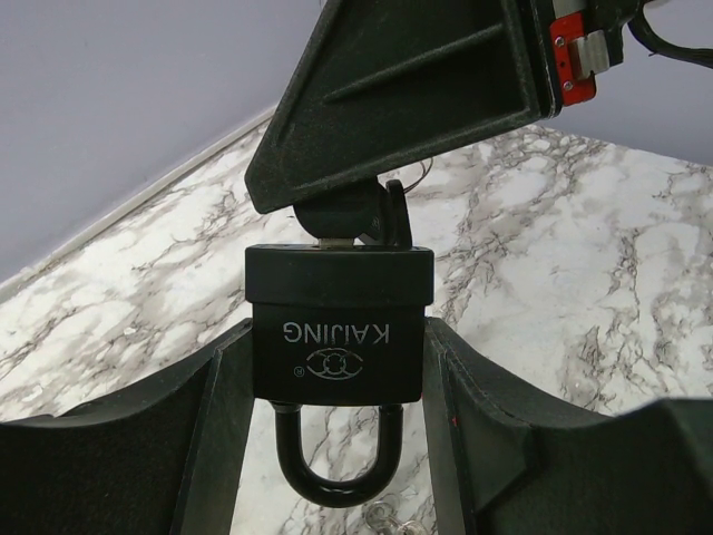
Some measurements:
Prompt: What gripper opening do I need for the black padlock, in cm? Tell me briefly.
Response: Something like 5.0 cm.

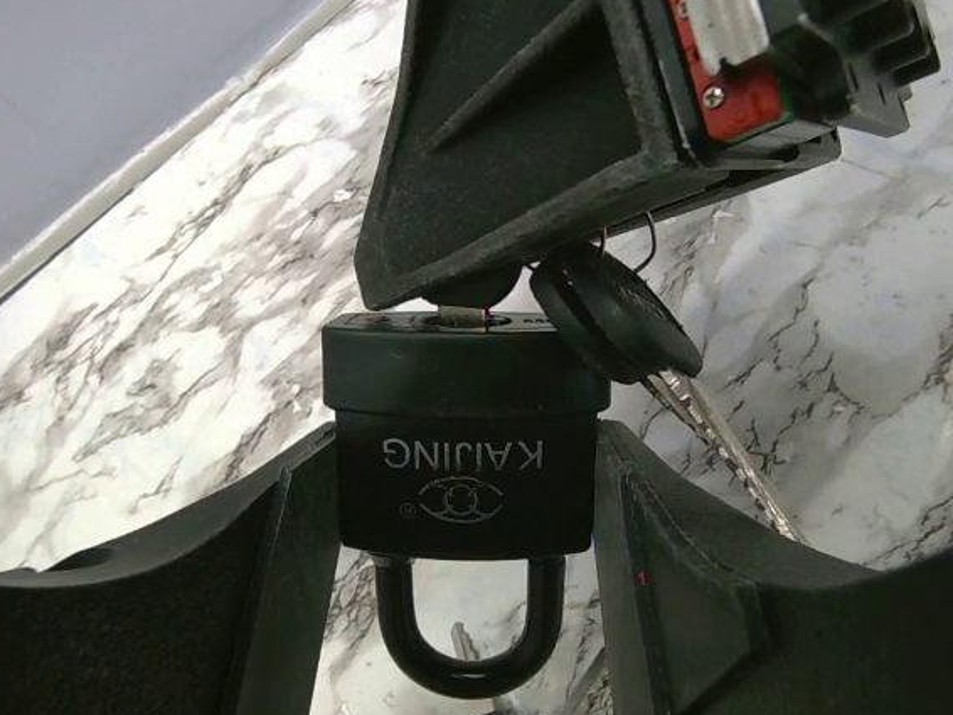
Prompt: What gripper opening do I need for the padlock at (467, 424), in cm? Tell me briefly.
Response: Something like 5.0 cm.

